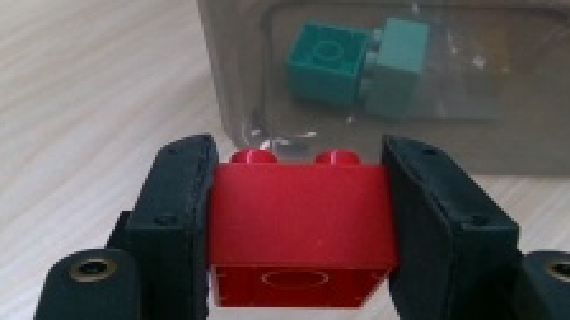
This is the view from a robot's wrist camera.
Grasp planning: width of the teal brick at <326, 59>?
25 mm
